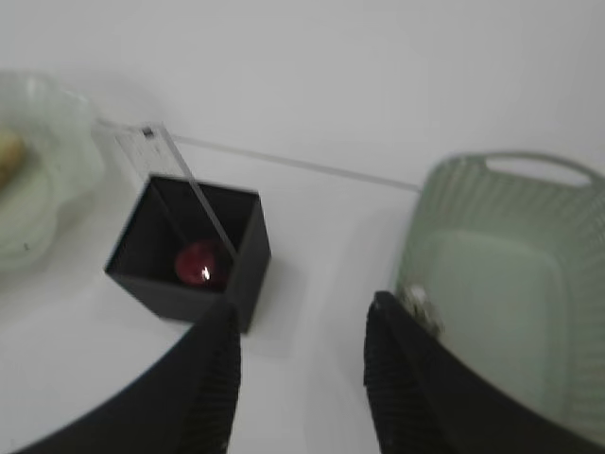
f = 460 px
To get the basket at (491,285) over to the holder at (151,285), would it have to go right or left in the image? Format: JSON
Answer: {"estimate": "left"}
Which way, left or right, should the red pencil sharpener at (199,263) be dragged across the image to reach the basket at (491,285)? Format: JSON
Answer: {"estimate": "right"}
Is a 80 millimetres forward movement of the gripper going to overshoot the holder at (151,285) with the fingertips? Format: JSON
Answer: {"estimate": false}
